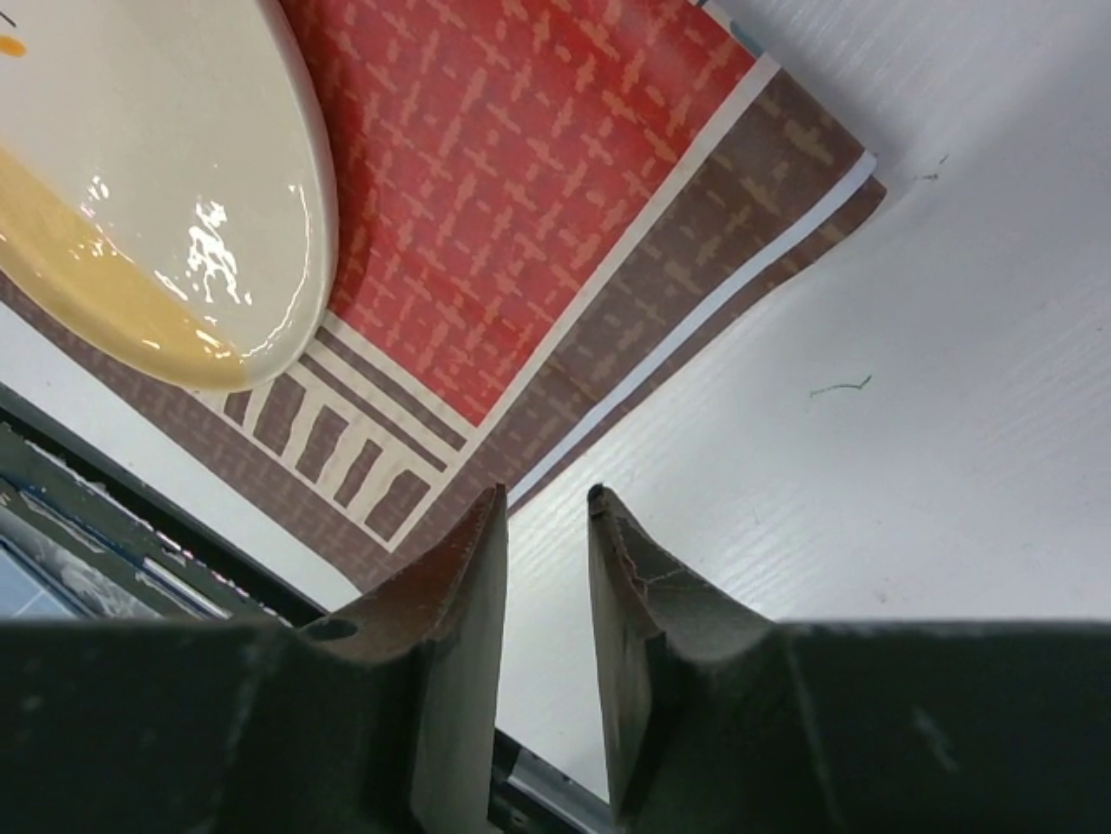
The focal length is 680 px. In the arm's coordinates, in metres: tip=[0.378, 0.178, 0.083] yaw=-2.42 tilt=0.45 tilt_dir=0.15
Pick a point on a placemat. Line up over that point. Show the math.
Placemat: at (580, 181)
Going straight down, the gripper lands at: (634, 347)
Gap right in the picture ≈ -0.018 m
Gap up in the picture ≈ 0.046 m
Picture right, in the arm's axes = (cos(yaw), sin(yaw)) = (cos(-2.42), sin(-2.42)) = (-0.751, -0.661)
Picture up, in the arm's axes = (-sin(yaw), cos(yaw)) = (0.661, -0.751)
Move = gap right · picture right + gap up · picture up = -0.018 · (-0.751, -0.661) + 0.046 · (0.661, -0.751) = (0.044, -0.023) m
Target = tip + move = (0.378, 0.178) + (0.044, -0.023) = (0.422, 0.155) m
Distance to move = √(0.044² + (-0.023)²) = 0.050 m
Lined up to begin with (within 0.02 m)? 0.050 ≥ 0.02, so no
